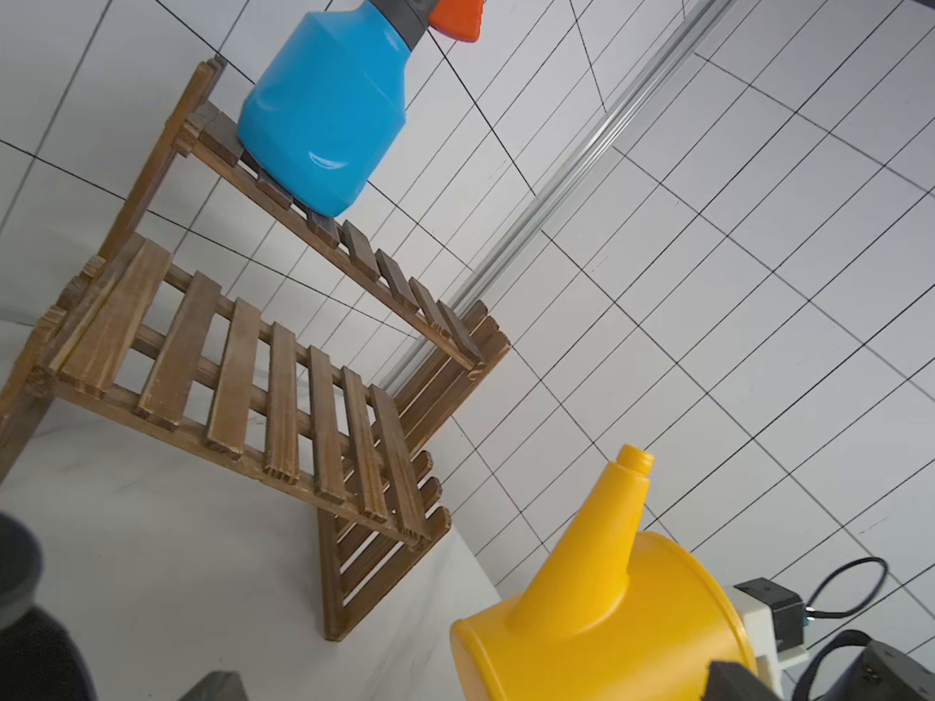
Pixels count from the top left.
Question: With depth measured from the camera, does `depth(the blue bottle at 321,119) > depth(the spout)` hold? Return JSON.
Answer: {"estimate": "yes"}

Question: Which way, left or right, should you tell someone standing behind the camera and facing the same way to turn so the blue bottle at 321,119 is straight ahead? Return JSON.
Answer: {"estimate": "left"}

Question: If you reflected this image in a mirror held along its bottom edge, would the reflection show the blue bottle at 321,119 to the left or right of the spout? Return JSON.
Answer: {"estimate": "left"}

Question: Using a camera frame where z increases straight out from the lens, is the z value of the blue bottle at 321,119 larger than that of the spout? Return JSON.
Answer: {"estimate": "yes"}

